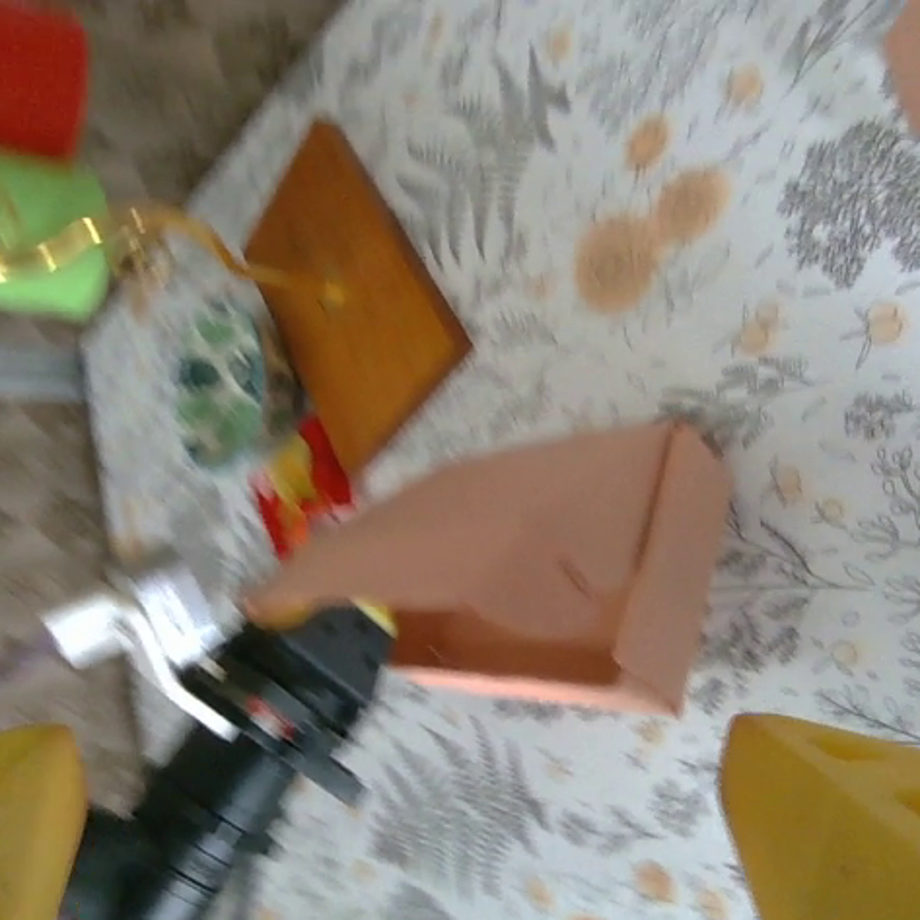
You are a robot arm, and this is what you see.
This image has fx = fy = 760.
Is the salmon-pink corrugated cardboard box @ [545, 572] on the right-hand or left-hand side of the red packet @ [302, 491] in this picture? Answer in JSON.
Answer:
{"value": "right"}
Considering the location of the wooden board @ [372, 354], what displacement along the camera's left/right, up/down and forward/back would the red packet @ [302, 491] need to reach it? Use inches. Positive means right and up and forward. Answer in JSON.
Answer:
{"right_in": 1.9, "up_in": 3.3, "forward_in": -1.5}
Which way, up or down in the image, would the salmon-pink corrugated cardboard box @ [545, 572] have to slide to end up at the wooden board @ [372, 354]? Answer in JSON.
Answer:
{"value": "up"}
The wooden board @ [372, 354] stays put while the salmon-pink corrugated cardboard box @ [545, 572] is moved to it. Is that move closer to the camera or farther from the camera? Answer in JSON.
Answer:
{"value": "farther"}
